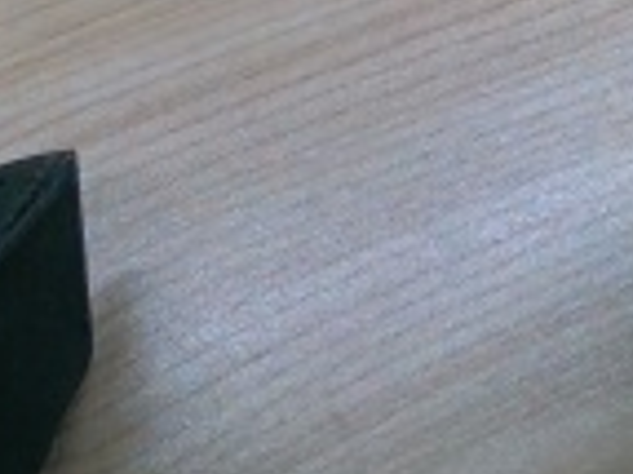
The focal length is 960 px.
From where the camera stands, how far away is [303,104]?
119 mm

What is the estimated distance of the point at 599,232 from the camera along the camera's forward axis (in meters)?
0.112

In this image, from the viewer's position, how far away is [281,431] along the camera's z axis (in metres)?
0.103

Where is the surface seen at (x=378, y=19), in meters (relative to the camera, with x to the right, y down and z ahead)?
(0.008, -0.029, 0.125)

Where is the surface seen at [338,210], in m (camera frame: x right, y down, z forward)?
(0.003, -0.003, 0.113)

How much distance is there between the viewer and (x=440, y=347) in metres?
0.106

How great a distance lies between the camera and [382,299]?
109 millimetres

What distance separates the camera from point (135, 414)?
0.103 meters

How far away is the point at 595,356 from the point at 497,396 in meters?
0.012

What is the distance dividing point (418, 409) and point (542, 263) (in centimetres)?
2.2

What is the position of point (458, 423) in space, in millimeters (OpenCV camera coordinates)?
(15, 19, 103)

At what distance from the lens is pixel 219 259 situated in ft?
0.364

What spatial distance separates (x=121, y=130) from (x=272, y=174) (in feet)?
0.065

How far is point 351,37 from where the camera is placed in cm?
12.4

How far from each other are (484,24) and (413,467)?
0.190 feet

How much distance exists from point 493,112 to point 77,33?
0.055 metres

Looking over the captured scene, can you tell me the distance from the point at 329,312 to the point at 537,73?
4.2cm

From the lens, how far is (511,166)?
0.116 meters
